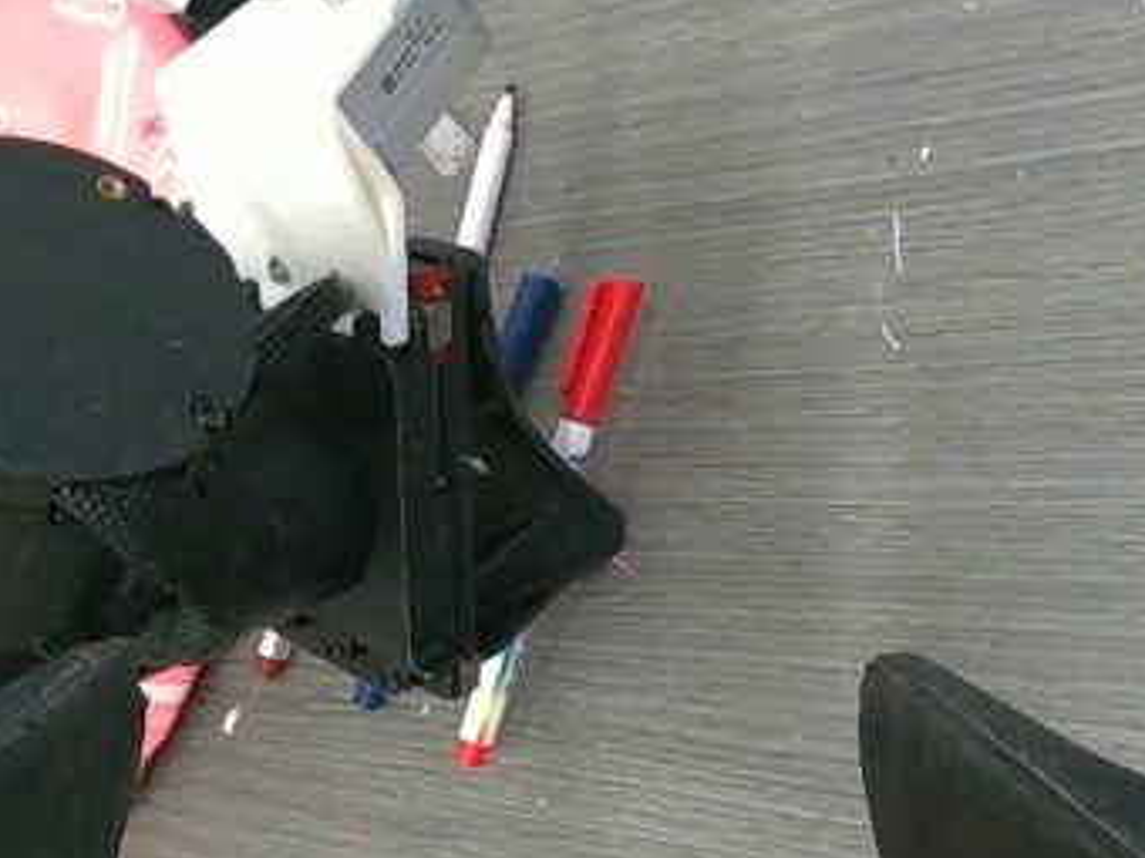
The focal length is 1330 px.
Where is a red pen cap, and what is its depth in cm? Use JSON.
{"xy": [611, 304], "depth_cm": 36.9}
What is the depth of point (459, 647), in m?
0.29
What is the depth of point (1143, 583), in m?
0.30
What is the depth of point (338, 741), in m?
0.41
